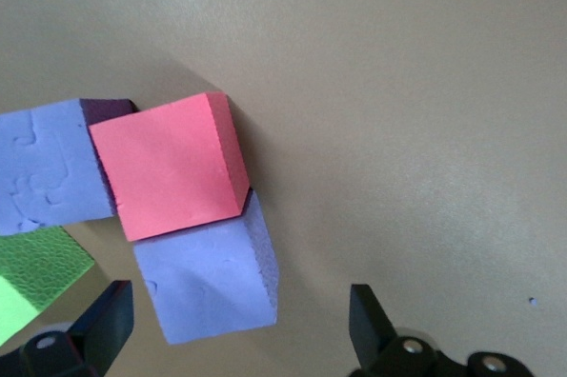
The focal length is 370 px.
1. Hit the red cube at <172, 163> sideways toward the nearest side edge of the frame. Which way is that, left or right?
Left
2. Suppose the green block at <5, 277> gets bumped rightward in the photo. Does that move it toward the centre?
Yes
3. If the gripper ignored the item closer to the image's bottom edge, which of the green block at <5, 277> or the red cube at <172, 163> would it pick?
The red cube
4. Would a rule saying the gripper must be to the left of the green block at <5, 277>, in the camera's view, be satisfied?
No
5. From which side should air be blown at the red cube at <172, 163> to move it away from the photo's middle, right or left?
Right
